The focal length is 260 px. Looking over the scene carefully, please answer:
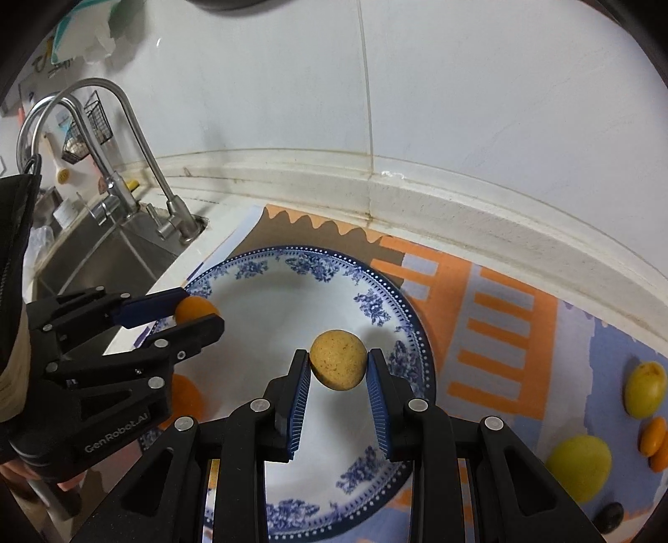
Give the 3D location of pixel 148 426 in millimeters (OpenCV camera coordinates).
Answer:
(-71, 52, 66)

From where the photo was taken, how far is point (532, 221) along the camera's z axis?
6.48 inches

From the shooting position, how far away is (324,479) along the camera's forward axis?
11.2 centimetres

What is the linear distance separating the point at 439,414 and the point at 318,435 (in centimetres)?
8.8

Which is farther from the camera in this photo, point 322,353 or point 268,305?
point 268,305

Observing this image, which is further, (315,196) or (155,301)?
(315,196)

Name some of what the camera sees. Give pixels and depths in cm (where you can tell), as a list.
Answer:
- dark fruit [608,517]
- tan speckled fruit [338,360]: 10.3 cm
- patterned mat [501,318]: 16.3 cm

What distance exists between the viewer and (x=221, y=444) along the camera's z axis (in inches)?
2.31

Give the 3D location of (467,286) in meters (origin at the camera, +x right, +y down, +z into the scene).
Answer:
(0.100, -0.001, 0.182)

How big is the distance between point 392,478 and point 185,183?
1.542 ft

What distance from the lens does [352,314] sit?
0.175 metres

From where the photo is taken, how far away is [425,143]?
0.575 feet

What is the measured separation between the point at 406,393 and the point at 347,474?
71mm

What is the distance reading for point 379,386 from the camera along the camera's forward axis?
8.8cm

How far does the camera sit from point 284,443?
0.212 ft

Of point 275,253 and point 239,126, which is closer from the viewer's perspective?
point 275,253

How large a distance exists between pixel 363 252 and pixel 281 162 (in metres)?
0.144

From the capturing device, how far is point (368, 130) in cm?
18.9
